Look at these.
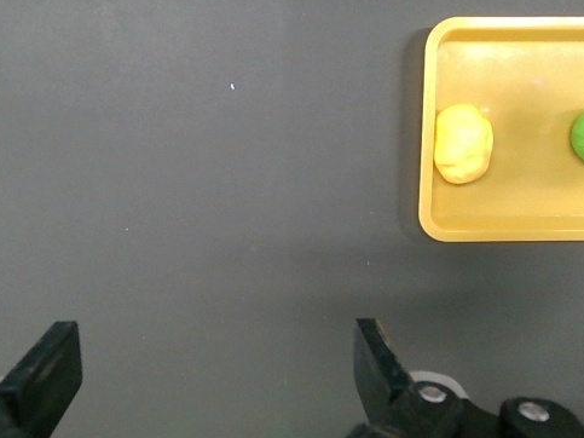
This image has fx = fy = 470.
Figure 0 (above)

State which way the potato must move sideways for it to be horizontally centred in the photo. left
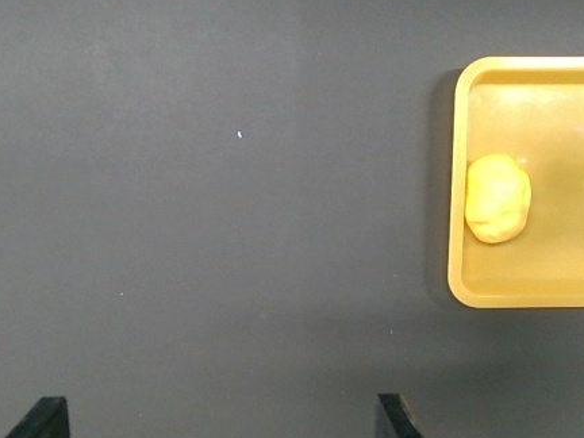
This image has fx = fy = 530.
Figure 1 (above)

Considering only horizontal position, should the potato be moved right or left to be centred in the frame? left
